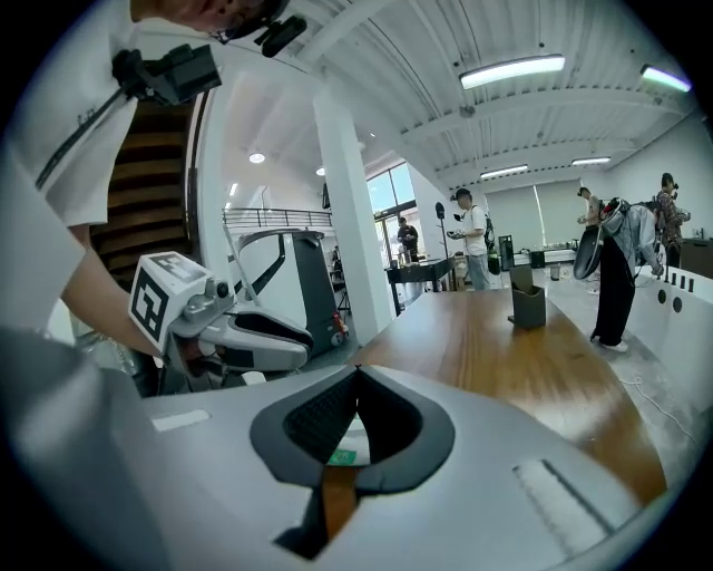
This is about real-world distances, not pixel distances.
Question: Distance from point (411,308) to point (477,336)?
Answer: around 0.361 metres

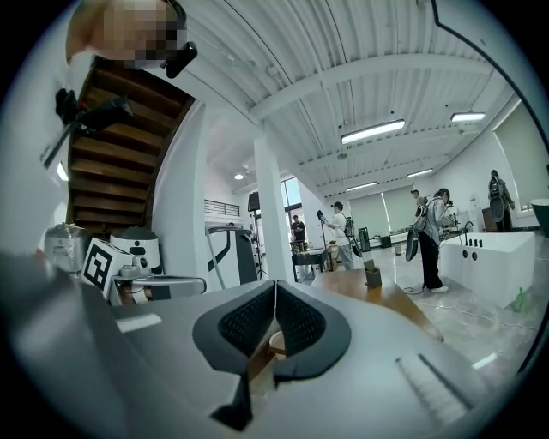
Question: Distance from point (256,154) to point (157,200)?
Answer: around 1.761 metres

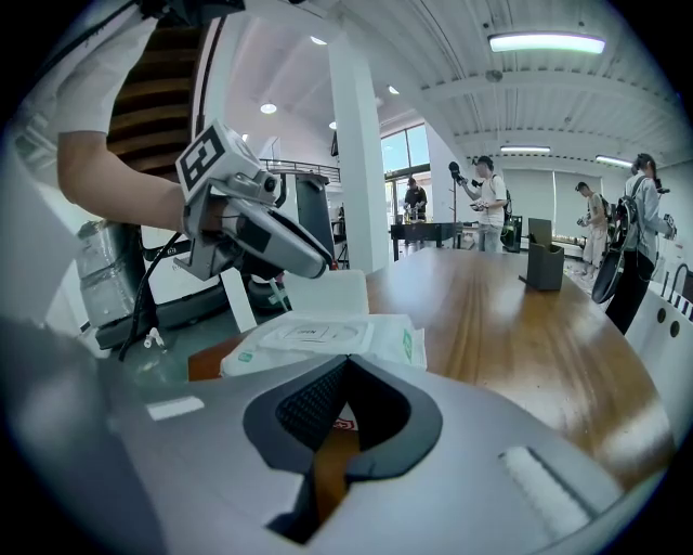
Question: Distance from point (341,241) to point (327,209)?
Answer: around 0.796 metres

